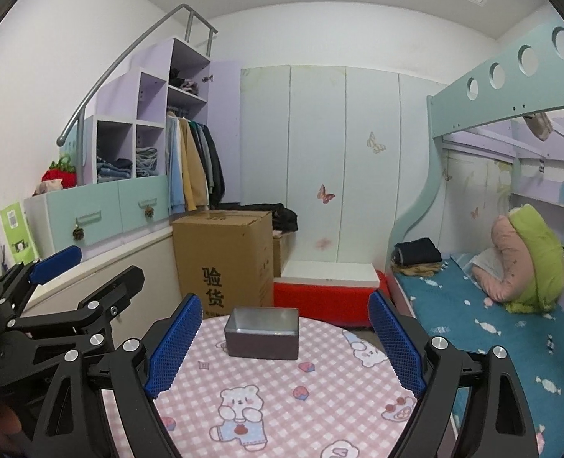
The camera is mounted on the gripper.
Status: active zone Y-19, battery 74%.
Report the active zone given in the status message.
The active zone is Y-19.
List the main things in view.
Gripper fingers, cardboard box, grey bin, checked mat, bed, pillows, hanging clothes, shelves, drawers, wardrobe doors
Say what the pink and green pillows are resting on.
The pillows are on the bed with the blue patterned cover.
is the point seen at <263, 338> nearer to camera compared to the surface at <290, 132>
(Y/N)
Y.
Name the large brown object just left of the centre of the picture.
It is a big cardboard box with dark Chinese characters printed on it.
